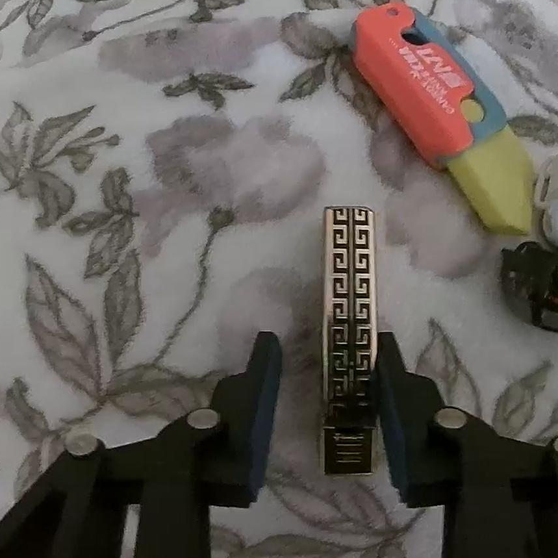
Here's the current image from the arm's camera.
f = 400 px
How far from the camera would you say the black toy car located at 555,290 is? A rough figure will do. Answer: Roughly 11 centimeters.
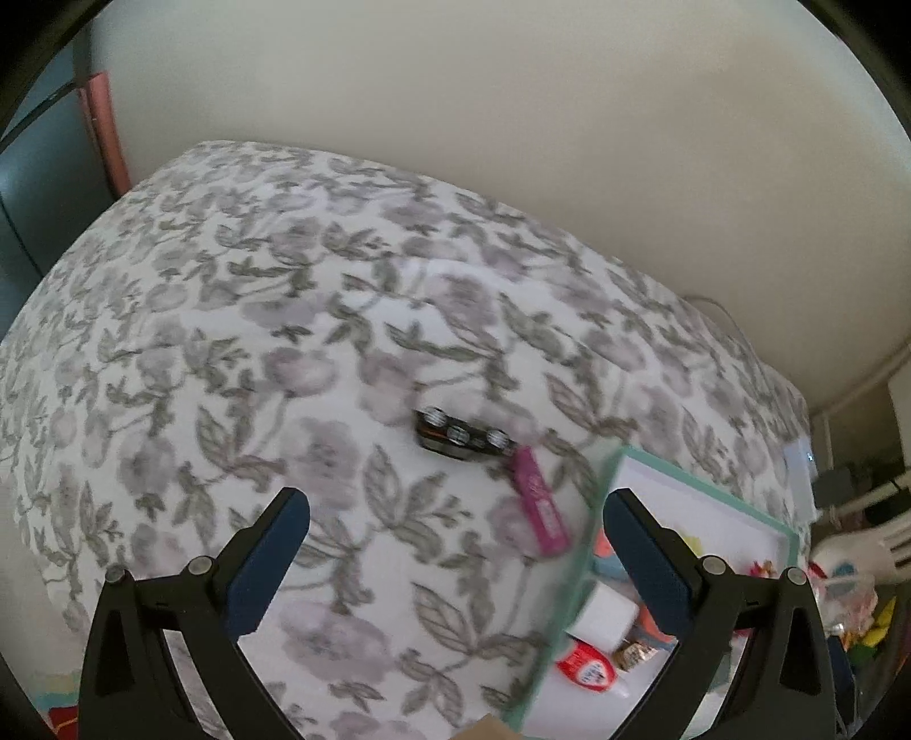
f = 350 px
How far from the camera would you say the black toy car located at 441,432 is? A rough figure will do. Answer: Roughly 23 centimeters.
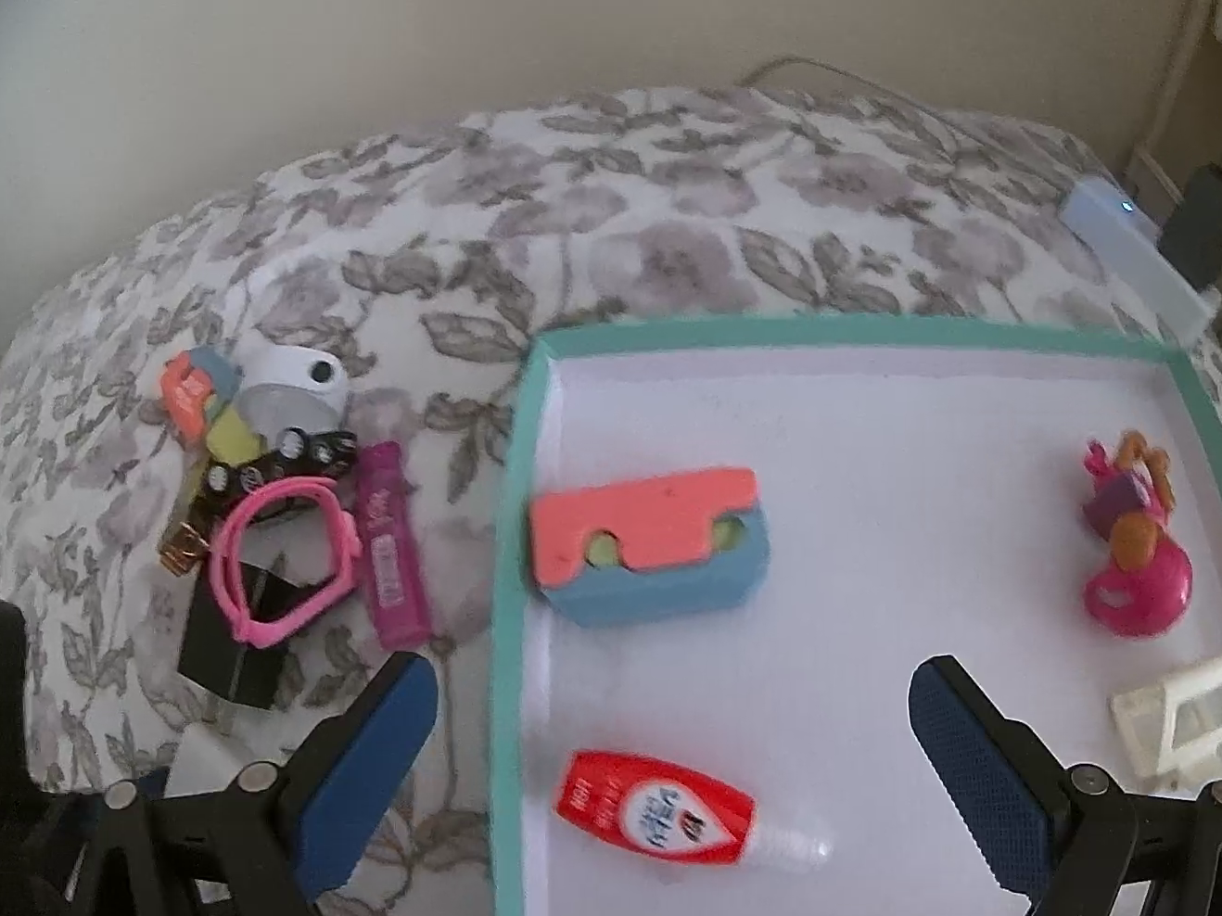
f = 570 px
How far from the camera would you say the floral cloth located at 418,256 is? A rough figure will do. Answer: Roughly 25 centimeters.
